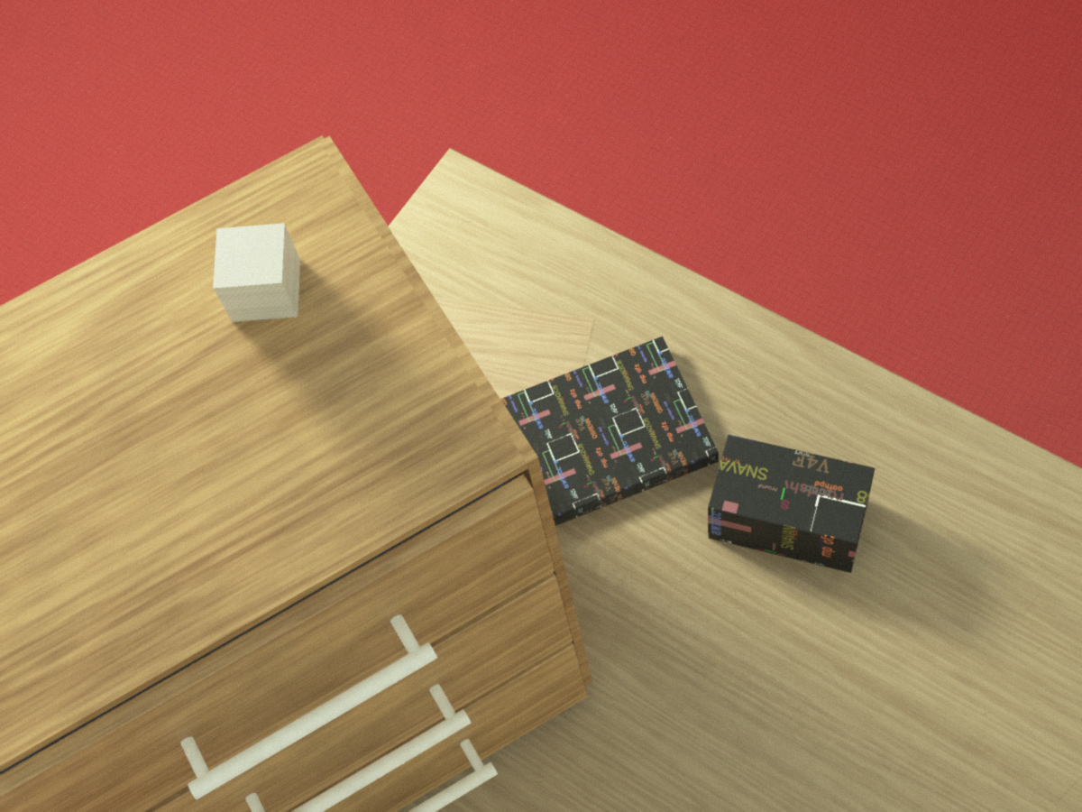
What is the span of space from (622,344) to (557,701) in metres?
0.355

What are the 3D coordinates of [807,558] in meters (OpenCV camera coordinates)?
(0.227, 0.129, 1.390)

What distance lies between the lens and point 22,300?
1.044m

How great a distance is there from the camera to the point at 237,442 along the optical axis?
98.4cm

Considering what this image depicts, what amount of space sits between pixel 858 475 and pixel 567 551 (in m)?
0.260

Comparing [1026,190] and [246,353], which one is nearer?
[246,353]

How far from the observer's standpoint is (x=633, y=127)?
236.6 centimetres

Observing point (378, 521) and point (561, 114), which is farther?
point (561, 114)

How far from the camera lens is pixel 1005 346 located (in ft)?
7.072

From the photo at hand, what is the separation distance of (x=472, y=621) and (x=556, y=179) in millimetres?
1336

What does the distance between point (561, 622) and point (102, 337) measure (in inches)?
15.03

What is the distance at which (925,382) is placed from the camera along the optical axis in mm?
2144

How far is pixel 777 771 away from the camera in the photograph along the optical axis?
132.5 cm

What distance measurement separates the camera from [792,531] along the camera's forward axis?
1347 mm

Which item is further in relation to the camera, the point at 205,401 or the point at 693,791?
the point at 693,791

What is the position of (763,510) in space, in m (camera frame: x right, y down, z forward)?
(0.184, 0.086, 1.349)

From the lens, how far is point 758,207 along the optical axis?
228.6 cm
